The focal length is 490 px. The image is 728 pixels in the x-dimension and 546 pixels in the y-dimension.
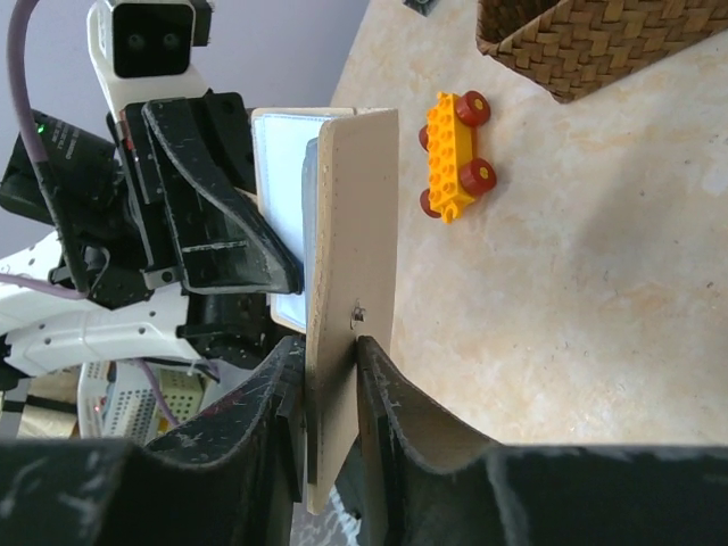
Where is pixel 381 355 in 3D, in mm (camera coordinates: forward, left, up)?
(122, -4, -20)

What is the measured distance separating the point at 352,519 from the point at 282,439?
1.249 feet

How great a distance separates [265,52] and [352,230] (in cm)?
64.2

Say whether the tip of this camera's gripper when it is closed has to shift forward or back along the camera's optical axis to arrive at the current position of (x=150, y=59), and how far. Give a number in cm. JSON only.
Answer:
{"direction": "forward", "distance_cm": 9.9}

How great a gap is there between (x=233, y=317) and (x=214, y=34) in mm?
417

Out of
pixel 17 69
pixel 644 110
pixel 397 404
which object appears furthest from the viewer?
pixel 644 110

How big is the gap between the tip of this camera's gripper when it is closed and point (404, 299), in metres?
0.307

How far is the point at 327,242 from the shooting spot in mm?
128

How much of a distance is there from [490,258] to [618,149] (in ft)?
0.365

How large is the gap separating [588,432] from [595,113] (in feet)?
0.647

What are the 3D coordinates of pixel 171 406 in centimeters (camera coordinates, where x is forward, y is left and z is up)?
(88.4, 35.4, -24.5)

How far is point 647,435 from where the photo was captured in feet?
0.827

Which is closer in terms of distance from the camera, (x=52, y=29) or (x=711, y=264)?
(x=711, y=264)

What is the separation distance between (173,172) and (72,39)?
509 mm

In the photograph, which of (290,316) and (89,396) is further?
(89,396)

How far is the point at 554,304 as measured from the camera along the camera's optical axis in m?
0.316

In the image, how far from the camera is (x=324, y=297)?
12.9 cm

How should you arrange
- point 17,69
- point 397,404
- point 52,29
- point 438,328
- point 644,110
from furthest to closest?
point 52,29, point 438,328, point 644,110, point 17,69, point 397,404

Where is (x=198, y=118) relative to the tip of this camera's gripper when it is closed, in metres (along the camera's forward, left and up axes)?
(0.107, 0.077, 0.103)

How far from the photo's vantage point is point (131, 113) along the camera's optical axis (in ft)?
0.785

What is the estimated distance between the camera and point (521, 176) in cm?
36.3

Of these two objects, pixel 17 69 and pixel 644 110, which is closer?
pixel 17 69

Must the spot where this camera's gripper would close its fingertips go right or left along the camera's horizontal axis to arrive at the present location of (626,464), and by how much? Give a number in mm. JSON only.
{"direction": "right", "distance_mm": 28}

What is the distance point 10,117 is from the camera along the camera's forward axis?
0.609 metres

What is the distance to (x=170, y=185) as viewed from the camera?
242 mm

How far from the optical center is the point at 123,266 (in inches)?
13.51

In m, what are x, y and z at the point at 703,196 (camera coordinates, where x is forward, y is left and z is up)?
(0.254, -0.172, 0.039)
